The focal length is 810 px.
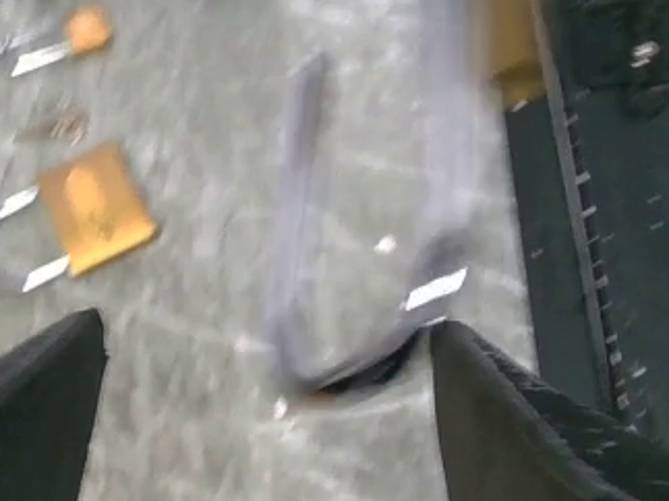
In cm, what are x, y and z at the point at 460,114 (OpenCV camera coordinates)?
(7.4, -8.0, 47.9)

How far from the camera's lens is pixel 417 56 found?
0.49m

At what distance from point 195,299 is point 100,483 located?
10.7 cm

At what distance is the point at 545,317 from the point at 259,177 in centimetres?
17.7

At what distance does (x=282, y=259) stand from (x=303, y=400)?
0.08 metres

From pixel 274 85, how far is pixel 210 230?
100 millimetres

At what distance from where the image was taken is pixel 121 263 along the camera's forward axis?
0.45 metres

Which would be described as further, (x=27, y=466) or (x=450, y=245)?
(x=450, y=245)

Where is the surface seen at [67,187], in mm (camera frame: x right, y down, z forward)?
(-151, -36, 452)

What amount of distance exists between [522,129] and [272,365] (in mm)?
201

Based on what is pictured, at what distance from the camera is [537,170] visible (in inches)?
18.52

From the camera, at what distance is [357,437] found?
1.361ft

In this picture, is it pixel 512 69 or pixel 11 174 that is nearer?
pixel 512 69

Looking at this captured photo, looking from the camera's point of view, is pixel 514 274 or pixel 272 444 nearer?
pixel 272 444

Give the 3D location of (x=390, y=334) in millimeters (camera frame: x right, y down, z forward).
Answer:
(29, 44, 434)

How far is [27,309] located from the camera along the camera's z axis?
1.453 ft

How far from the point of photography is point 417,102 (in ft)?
1.59

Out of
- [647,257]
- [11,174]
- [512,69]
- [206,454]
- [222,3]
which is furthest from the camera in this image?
[222,3]

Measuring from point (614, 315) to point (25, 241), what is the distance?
0.33m

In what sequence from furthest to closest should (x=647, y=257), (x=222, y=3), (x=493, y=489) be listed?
(x=222, y=3) → (x=647, y=257) → (x=493, y=489)

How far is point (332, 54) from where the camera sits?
0.50m

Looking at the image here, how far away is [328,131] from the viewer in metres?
0.48

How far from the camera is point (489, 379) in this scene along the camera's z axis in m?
0.11
